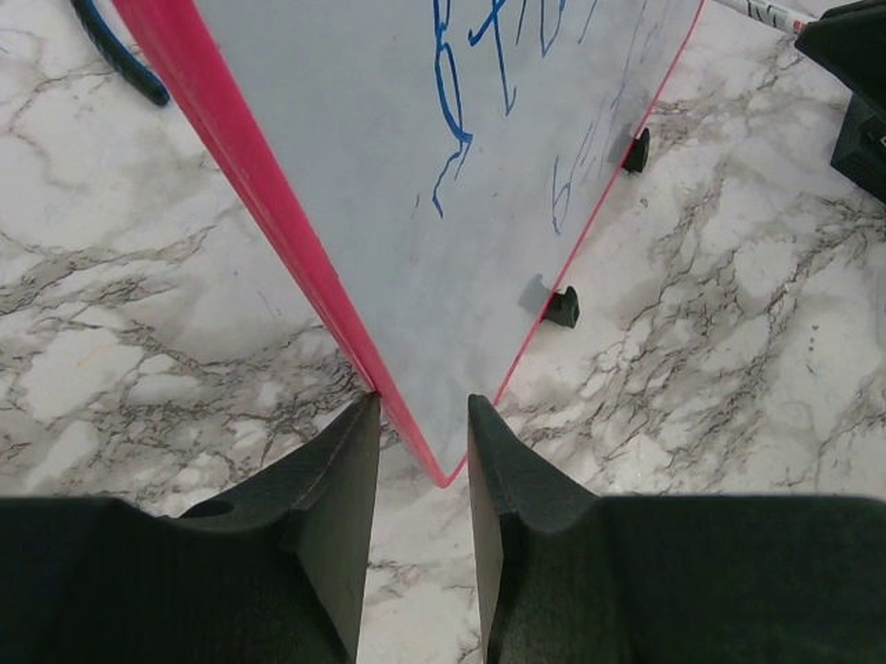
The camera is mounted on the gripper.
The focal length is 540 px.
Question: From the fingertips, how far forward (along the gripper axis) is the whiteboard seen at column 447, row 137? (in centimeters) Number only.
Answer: 3.1

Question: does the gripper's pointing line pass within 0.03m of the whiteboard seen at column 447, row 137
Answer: No.

